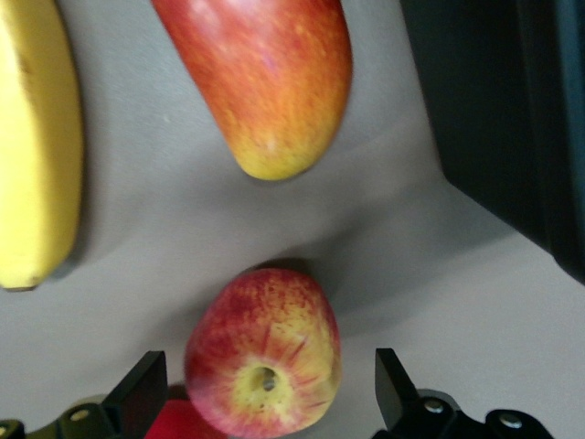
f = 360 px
**Are the camera and the point at (x=78, y=113) separated by more than 200 mm? Reply YES or NO.**
NO

**Could you work out the distance between the apple at (x=263, y=361) and the elongated dark-red fruit at (x=266, y=82) (mm)?**
Approx. 105 mm

**How far off is the banana at (x=37, y=147) from the black box at (x=512, y=120) (mm)?**
Approx. 167 mm

**I'd like the distance from the camera to the black box at (x=512, y=120). Report lengths in mm.**
Approx. 99 mm

**Depth reading at the point at (x=501, y=370) (mm)?**
Approx. 222 mm

**Which is closest to the camera between the banana at (x=37, y=147) and the elongated dark-red fruit at (x=266, y=82)?**
The elongated dark-red fruit

**Which one's further back, the uniformly red fruit at (x=178, y=425) or the apple at (x=263, y=361)?**
The uniformly red fruit

